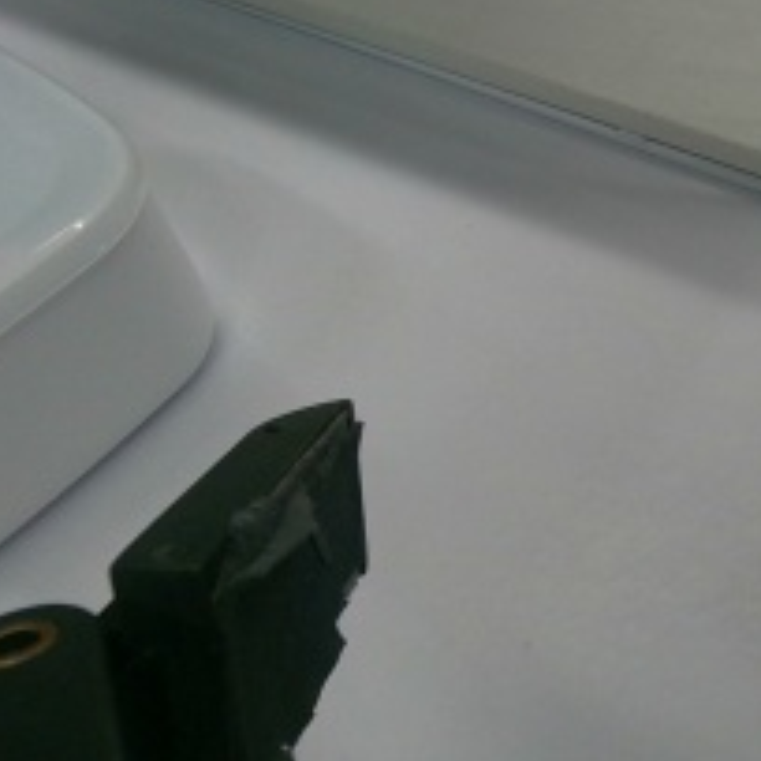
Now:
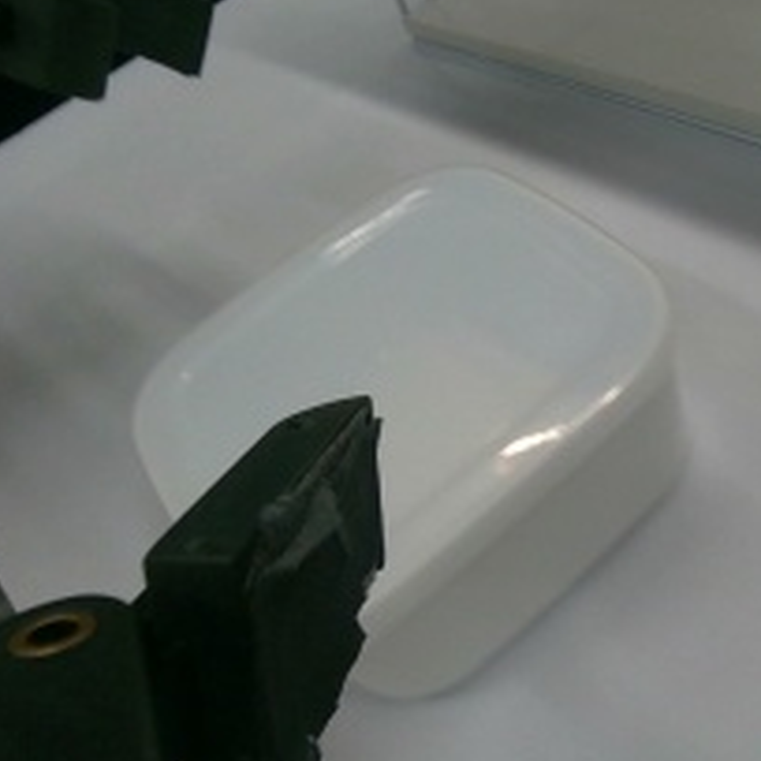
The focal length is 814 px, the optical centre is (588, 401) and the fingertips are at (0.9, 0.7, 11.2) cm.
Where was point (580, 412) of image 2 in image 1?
[23, 260]
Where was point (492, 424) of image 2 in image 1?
out of view
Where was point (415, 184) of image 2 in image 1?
out of view
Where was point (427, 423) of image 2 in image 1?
out of view
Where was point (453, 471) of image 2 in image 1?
out of view
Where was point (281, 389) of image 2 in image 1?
out of view
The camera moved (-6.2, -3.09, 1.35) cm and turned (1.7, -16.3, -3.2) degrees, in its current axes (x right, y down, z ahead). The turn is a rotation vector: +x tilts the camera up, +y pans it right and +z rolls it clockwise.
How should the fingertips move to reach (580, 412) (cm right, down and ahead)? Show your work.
Same point in image 1: (23, 260)
Lens distortion: small
With the camera's turn undone = (23, 260) rotated by (-1.7, 16.3, 3.2) degrees = (324, 281)
Shift in x = 324 - 580 = -256 px
Pixels from centre = 324 - 588 = -264 px
Depth = (focal length · move right - pixels from centre · move ahead) / shift = (814 · (-6.2) - (-264) · 1.35) / (-256) = (-5046.8 - (-356.4)) / (-256) = -4690.4 / (-256) = 18.3 cm
Right of the camera = (x - centre x) · depth / focal length = (580 - 588) · 18.3 / 814 = -0.2 cm
Down from the camera = (y - centre y) · depth / focal length = (412 - 401) · 18.3 / 814 = 0.2 cm
From the fingertips = (right, down, depth) - fingertips = (-0.2, 0.2, 18.3) - (0.9, 0.7, 11.2) = (-1.1, -0.5, 7.1) cm
Would closing now pinch that exact spot? no
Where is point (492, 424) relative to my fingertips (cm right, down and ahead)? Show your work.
Same point in image 1: out of view, so can't triangulate
Estimated depth ≈ 18.3 cm
Right of the camera = (x - centre x) · depth / focal length = (492 - 588) · 18.3 / 814 = -2.2 cm
Down from the camera = (y - centre y) · depth / focal length = (424 - 401) · 18.3 / 814 = 0.5 cm
From the fingertips = (right, down, depth) - fingertips = (-2.2, 0.5, 18.3) - (0.9, 0.7, 11.2) = (-3.1, -0.2, 7.1) cm
Would closing now pinch that exact spot? no
